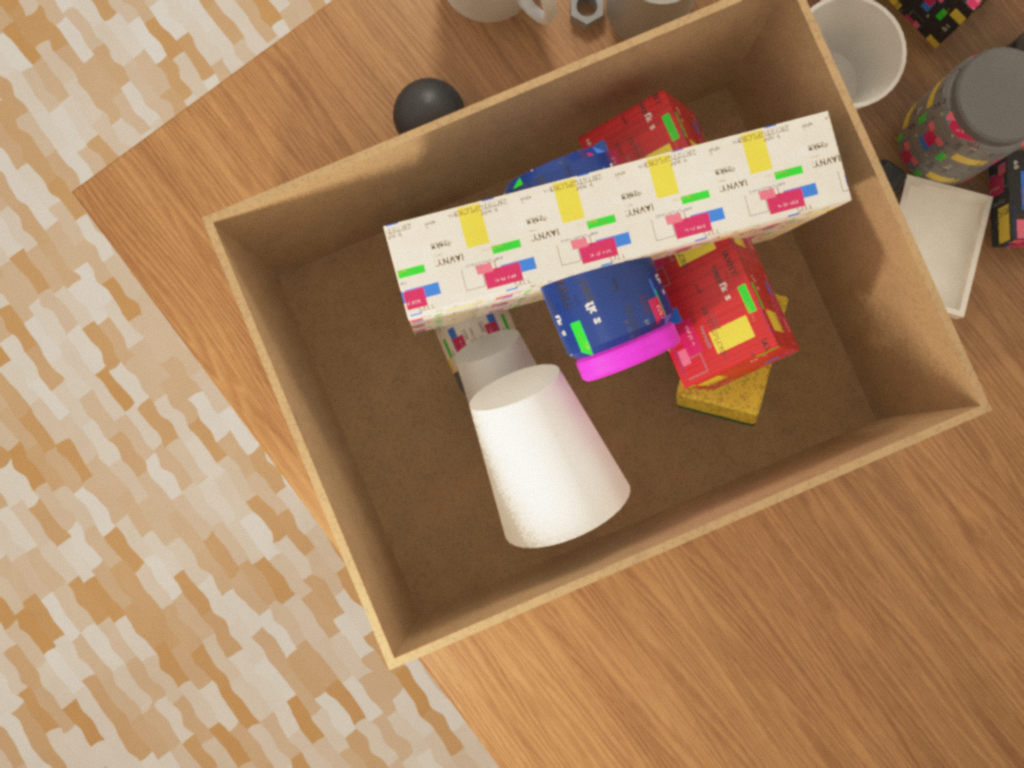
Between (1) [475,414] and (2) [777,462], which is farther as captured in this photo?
(2) [777,462]

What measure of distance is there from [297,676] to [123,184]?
2.544 feet

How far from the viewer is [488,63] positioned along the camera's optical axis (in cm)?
99.4

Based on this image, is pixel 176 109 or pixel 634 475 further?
pixel 176 109

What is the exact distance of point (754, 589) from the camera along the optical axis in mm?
967

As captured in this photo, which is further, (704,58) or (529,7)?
(529,7)

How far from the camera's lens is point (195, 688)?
155.2cm

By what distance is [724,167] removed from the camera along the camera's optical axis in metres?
0.75

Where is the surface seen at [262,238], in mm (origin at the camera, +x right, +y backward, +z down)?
(-171, -848, -100)

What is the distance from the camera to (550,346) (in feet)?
3.20

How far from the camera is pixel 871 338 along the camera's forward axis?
902 millimetres

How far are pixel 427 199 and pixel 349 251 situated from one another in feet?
0.28

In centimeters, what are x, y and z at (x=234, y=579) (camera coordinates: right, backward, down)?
(-35.1, -156.1, 24.7)

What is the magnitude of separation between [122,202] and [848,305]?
57.3 centimetres

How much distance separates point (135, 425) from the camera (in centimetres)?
157.4

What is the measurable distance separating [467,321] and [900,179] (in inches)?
14.01

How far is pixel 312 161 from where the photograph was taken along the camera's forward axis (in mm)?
988

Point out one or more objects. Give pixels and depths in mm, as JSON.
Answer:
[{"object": "box", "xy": [614, 219], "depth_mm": 745}, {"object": "jar", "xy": [966, 119], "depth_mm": 862}]
